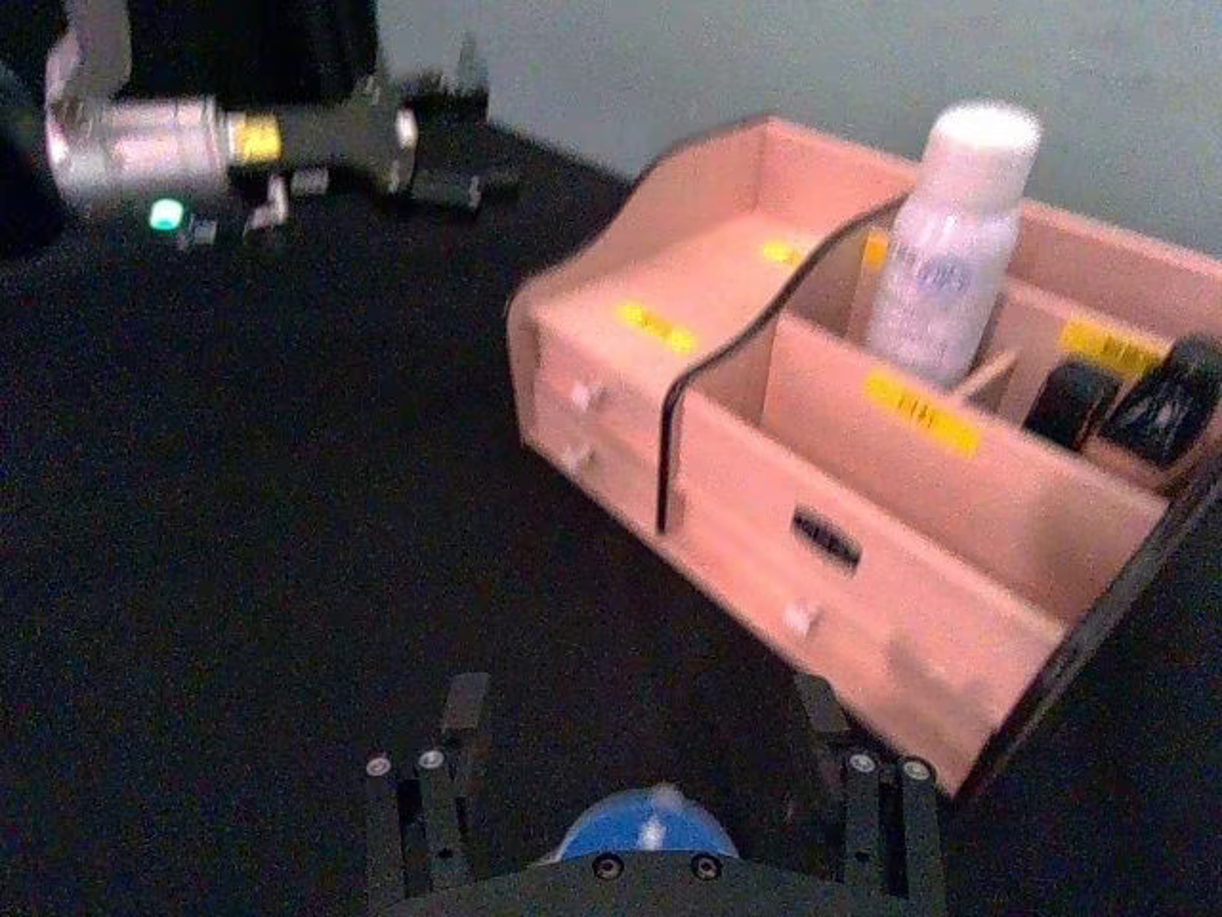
I'm curious how wide the bottle seen at (957, 228) is. (Unit: cm) A rough figure will do.
4cm
How far off is the bottle seen at (957, 228) from whoever took this picture in cm? A rough figure will do.
27cm
I need the length of the bottle seen at (957, 228). (Unit: cm) A rough figure will do.
10cm
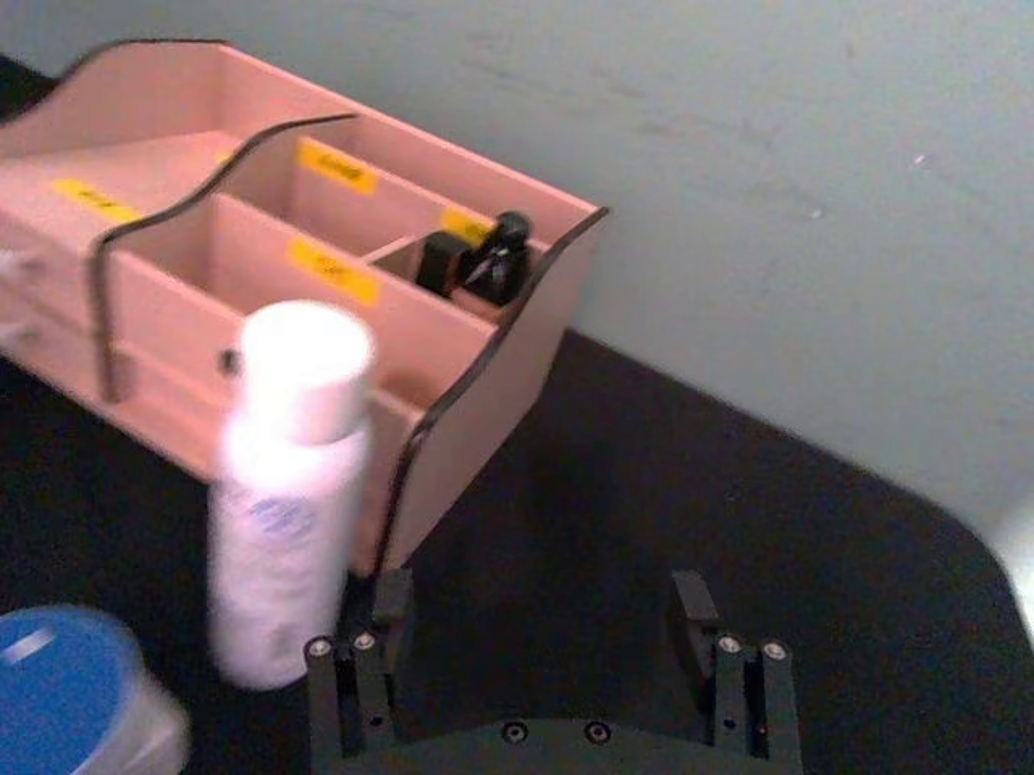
How far off is the bottle seen at (285, 501) from whoever took this picture in cm? A rough figure will do.
18cm
